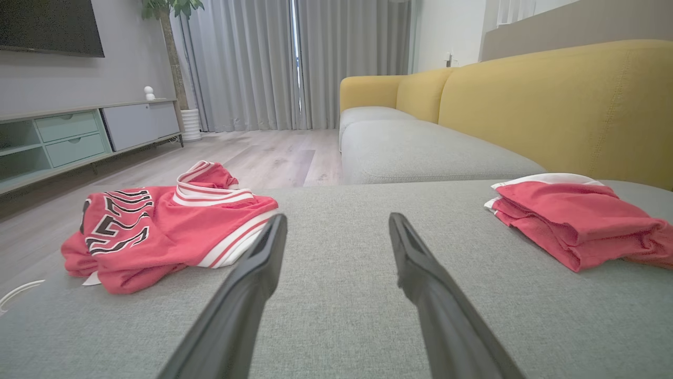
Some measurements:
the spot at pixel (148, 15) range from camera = 2.65m
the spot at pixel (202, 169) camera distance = 0.38m
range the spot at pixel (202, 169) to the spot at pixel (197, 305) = 0.22m
